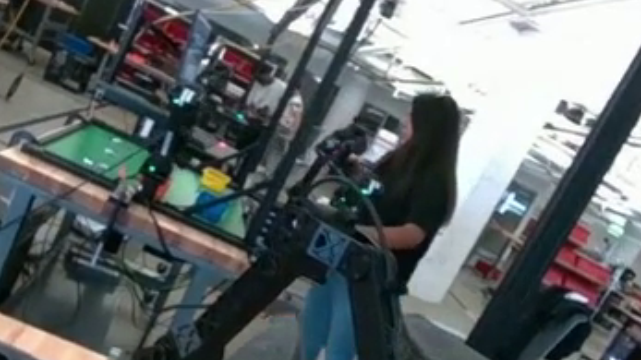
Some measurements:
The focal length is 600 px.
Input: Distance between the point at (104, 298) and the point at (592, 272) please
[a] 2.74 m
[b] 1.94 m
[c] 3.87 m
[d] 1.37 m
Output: [c] 3.87 m
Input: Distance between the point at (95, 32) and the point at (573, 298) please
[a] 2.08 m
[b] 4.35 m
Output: [b] 4.35 m
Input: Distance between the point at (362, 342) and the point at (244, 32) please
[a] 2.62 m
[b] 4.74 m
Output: [b] 4.74 m
